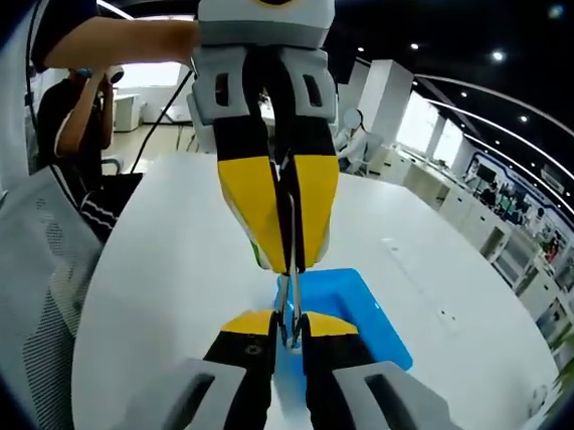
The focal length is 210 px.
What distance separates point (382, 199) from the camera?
roughly 76.4 cm
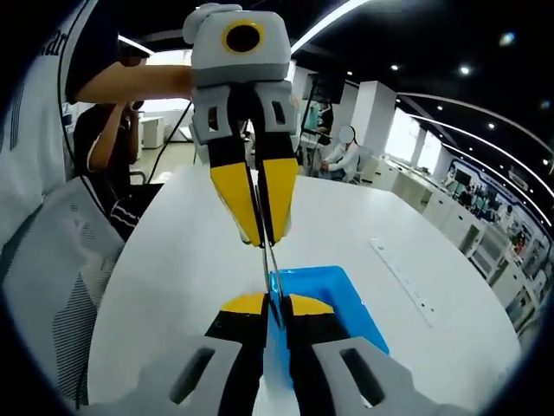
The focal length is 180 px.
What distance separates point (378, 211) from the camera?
roughly 66.3 cm
